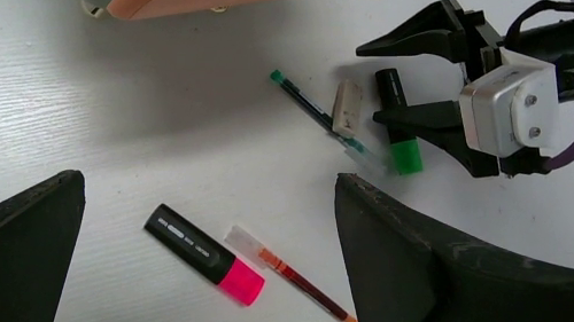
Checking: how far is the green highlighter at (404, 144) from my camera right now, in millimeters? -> 429 millimeters
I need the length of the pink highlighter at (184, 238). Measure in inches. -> 4.1 inches
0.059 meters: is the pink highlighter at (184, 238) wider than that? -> No
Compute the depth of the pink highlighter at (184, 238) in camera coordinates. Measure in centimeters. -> 34.4 centimeters
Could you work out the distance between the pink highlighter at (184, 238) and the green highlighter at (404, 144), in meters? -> 0.231 meters
